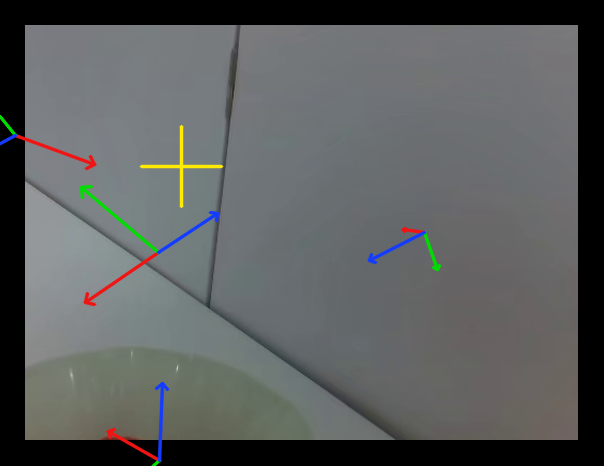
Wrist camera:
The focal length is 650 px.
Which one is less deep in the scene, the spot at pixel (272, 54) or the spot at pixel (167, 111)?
spot at pixel (272, 54)
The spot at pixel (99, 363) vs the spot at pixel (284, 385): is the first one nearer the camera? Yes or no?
Yes
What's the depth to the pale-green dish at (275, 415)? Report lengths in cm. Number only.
37.6
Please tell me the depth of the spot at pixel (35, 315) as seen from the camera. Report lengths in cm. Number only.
48.6
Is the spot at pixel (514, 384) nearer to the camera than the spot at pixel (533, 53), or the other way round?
spot at pixel (533, 53)
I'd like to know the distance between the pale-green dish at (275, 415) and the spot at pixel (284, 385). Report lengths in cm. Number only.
8.7
